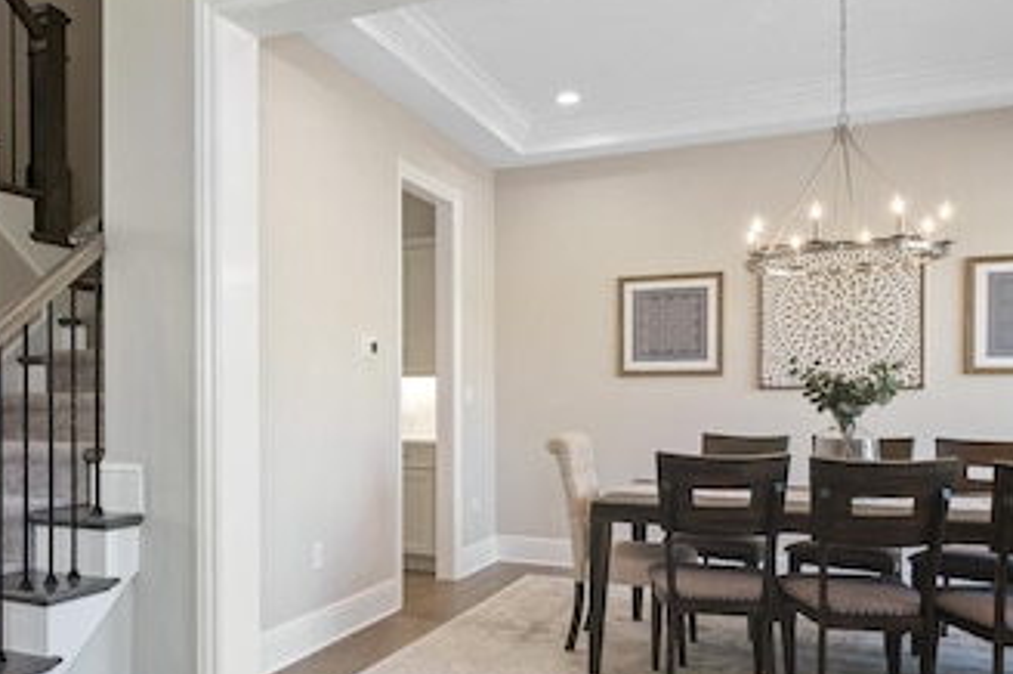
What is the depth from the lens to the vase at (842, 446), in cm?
378.1
